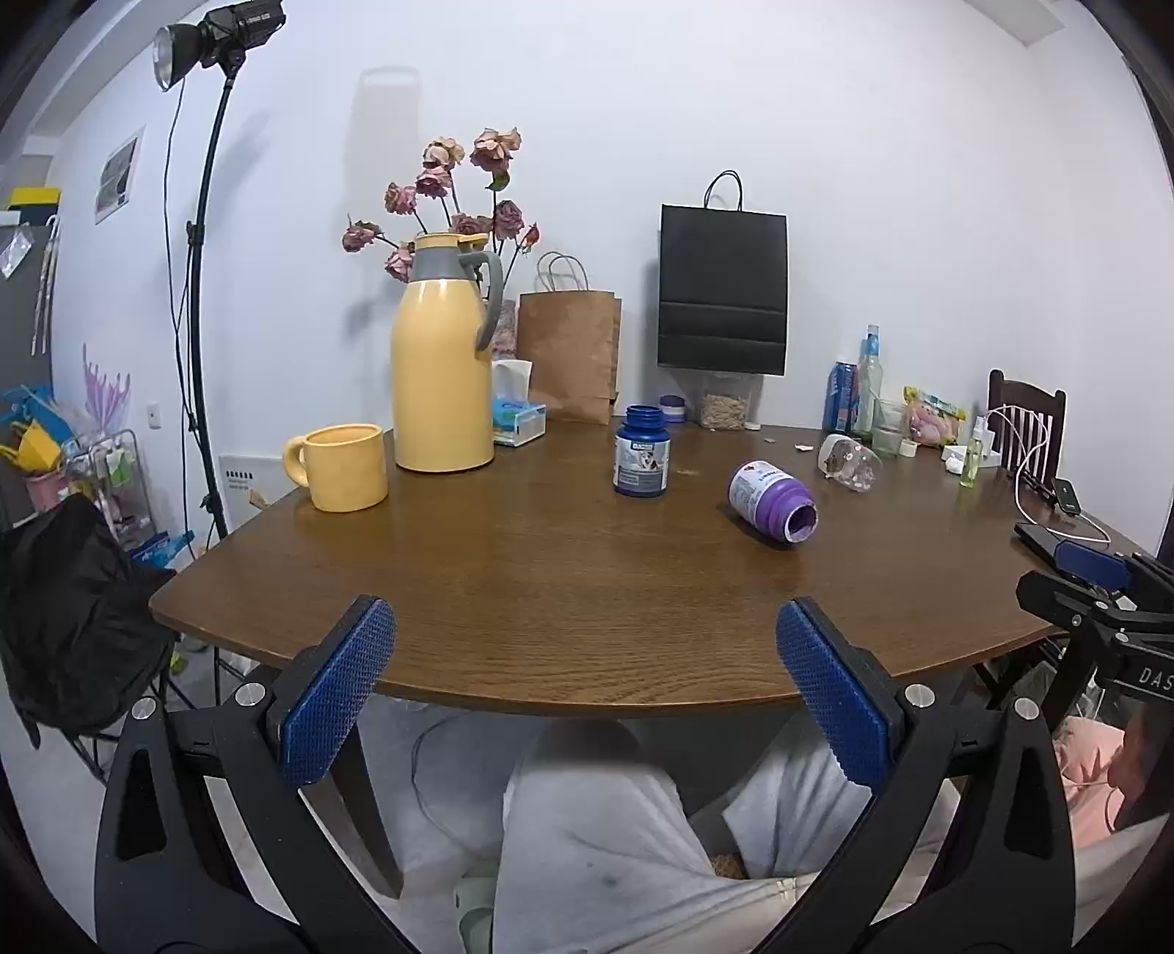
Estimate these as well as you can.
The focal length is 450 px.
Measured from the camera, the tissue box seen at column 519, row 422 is 27.2in away.
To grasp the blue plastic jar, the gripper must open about 2.4in.
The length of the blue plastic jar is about 4.1in.
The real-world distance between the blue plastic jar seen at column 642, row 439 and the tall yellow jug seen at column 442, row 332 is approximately 10.6in.
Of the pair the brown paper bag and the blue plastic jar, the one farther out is the brown paper bag.
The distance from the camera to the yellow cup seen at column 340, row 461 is 16.5in.
